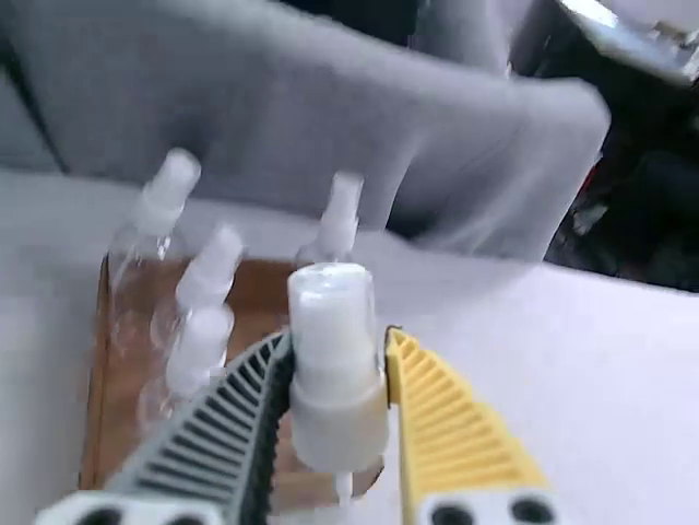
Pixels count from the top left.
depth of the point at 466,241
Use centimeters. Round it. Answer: Estimated at 56 cm.
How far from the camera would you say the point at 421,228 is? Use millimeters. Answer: That's 558 mm.
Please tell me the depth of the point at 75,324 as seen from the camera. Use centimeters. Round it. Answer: 38 cm from the camera.
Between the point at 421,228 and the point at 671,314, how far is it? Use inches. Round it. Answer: ~13 in
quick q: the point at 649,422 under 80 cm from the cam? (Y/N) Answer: Y
